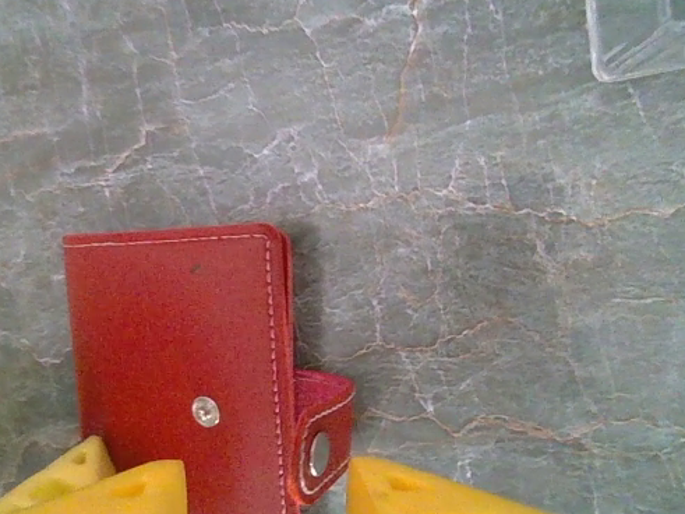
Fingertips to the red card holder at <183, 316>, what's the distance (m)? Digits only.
0.067
